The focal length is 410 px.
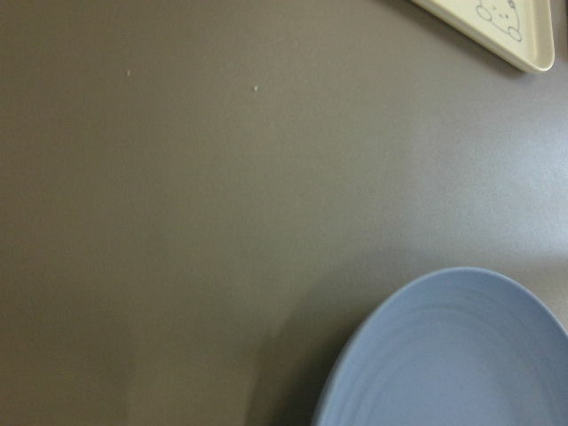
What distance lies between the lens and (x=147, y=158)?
0.19 metres

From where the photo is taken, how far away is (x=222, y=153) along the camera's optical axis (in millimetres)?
211

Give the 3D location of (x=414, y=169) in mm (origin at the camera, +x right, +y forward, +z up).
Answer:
(87, 274, 31)

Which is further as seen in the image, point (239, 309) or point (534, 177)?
point (534, 177)

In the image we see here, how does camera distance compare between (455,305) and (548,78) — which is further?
(548,78)

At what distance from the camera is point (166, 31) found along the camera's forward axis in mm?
211

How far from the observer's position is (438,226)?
10.73 inches

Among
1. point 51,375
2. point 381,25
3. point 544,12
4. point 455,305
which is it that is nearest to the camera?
point 51,375

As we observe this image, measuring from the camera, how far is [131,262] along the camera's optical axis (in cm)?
17.9

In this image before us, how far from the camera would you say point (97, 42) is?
0.19m

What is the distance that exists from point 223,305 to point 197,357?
0.03 meters

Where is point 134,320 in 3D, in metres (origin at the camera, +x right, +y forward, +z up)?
(-0.063, 0.174, -0.044)

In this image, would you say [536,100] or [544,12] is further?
[544,12]

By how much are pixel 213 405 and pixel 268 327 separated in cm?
4.2

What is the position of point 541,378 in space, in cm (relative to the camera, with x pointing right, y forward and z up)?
(16.8, 26.8, -10.7)

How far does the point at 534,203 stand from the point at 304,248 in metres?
0.22

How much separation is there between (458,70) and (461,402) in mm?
238

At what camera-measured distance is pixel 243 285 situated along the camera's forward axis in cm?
20.0

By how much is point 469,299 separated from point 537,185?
14.9 cm

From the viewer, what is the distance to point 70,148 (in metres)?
0.18

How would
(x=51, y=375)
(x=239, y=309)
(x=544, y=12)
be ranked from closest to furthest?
(x=51, y=375) < (x=239, y=309) < (x=544, y=12)

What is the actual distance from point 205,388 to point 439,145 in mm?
220

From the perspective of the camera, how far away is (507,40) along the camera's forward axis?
0.36 meters
